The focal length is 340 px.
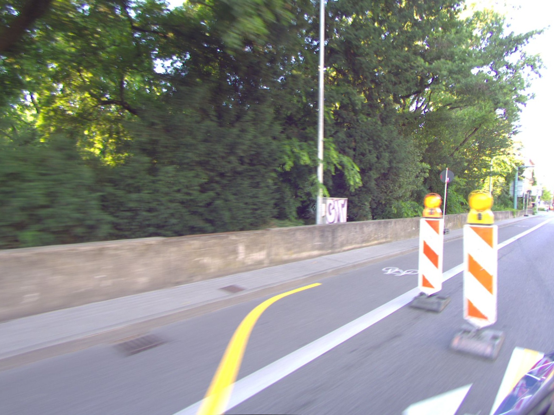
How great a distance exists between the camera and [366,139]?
1272 centimetres

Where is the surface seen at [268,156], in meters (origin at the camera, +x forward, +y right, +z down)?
(9.17, -0.24, -1.30)

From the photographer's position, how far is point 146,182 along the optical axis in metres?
8.00

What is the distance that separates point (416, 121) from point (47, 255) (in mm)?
16547

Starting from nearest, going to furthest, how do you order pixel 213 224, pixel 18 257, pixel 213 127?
pixel 18 257
pixel 213 127
pixel 213 224

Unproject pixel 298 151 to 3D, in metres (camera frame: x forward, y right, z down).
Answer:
(9.74, 0.59, -1.52)

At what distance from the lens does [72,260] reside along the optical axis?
14.3 ft

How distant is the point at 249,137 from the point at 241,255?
9.81 feet

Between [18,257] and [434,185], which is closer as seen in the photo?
[18,257]

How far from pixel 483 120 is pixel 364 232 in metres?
15.8

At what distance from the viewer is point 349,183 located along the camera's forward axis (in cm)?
1217

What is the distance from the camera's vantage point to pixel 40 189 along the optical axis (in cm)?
491

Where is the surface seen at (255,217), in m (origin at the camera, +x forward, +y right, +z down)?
(9.25, -0.59, 0.27)

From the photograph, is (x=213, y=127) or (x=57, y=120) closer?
(x=213, y=127)

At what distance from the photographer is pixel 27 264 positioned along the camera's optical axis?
398cm

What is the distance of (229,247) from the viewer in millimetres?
6474

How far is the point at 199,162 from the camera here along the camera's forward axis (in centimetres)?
781

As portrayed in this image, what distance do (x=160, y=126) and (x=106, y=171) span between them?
1405mm

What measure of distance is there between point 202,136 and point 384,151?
23.4ft

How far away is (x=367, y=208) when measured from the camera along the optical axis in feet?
42.6

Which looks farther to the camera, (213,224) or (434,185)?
(434,185)

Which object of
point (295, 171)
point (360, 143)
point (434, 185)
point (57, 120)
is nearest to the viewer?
point (295, 171)

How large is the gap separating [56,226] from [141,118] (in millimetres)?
2972
